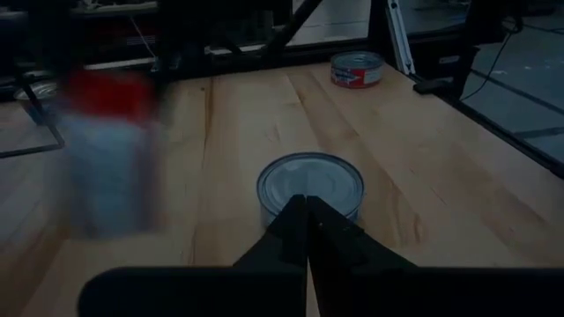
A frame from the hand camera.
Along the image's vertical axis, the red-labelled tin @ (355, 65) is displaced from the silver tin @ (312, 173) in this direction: up.
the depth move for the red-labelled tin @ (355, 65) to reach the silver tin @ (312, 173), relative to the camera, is closer
